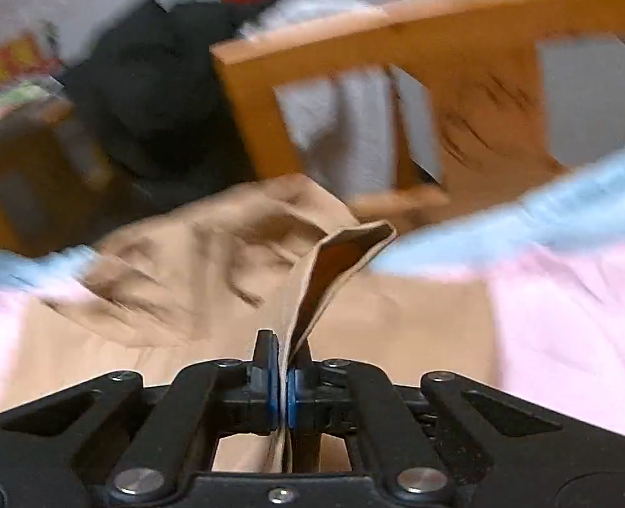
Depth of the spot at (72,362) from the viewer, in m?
0.453 metres
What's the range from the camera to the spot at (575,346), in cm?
33.7 centimetres
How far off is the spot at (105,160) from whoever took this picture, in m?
1.003 metres
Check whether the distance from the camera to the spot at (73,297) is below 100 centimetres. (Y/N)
Y
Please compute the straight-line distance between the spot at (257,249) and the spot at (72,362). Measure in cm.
23.0 centimetres
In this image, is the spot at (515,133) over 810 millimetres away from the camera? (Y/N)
N
